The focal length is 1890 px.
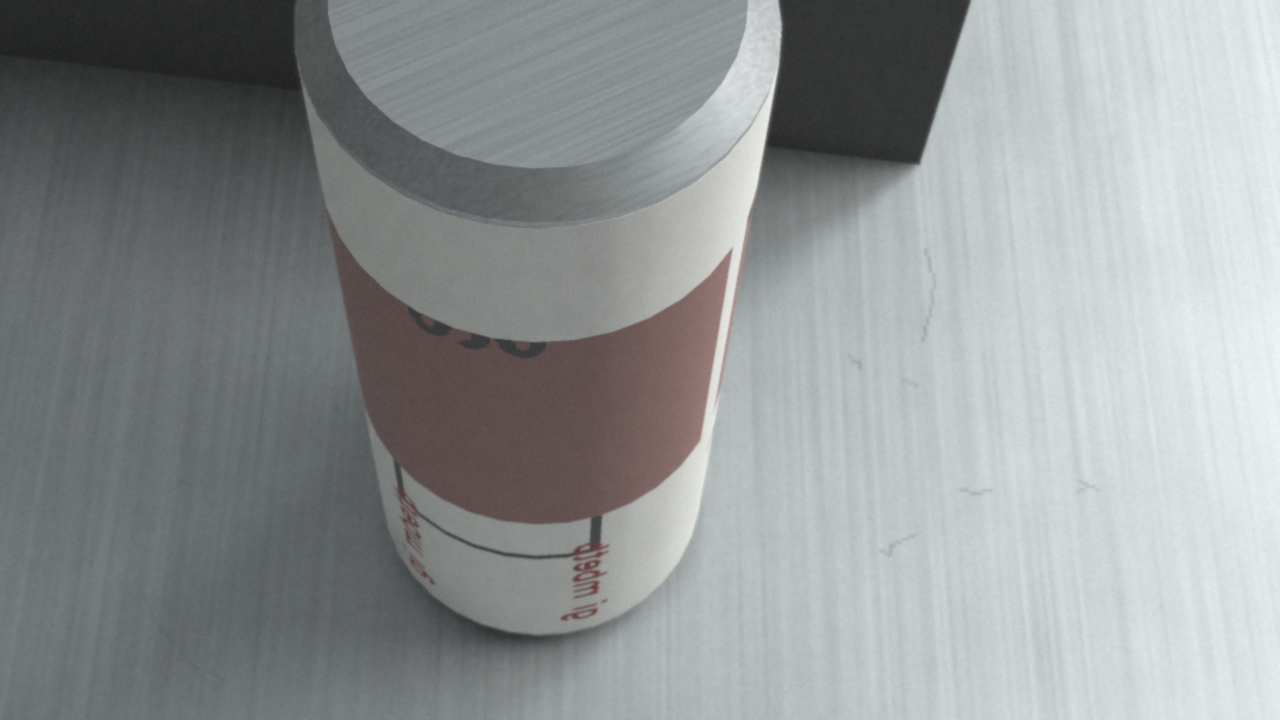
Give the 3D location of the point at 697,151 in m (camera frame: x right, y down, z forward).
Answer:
(0.006, -0.022, 0.197)

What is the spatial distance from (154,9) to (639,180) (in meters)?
0.176

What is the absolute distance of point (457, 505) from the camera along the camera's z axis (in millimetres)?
264

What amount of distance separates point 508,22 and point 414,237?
0.98 inches

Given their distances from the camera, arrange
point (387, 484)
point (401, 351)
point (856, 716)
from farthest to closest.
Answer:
point (856, 716) > point (387, 484) > point (401, 351)

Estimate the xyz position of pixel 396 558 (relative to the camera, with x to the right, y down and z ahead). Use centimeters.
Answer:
(-4.1, 3.3, 31.4)

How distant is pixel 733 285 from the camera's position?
0.238 metres

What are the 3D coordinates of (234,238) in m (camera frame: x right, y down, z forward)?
(-0.073, -0.022, 0.342)

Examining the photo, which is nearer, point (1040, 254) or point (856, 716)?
point (856, 716)

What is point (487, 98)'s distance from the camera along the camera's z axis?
7.70 inches

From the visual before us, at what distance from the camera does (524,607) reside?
11.56 inches

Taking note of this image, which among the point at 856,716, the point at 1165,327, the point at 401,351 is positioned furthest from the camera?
the point at 1165,327

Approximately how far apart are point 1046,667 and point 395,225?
15.7cm

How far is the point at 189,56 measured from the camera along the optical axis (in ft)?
1.154

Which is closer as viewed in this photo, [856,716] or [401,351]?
[401,351]

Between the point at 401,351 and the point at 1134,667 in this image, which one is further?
the point at 1134,667

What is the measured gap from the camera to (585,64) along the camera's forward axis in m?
0.198

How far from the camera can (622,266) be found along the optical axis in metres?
0.205

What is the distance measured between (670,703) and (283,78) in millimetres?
139

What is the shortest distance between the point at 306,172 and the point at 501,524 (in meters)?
0.110

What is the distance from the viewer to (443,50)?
0.198m

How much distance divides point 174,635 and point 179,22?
0.112 metres

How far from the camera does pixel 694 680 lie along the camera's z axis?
0.307m
